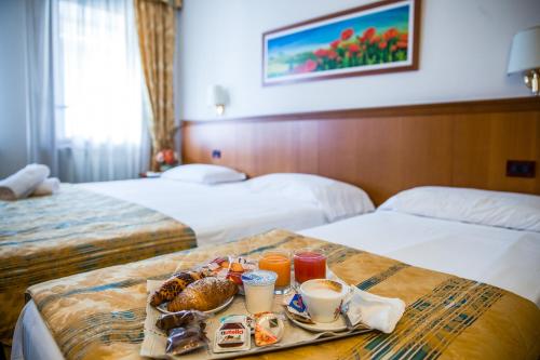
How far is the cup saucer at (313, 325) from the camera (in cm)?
72.6
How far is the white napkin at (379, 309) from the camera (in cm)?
77.0
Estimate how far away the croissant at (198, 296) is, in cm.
79.5
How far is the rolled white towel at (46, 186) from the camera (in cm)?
241.0
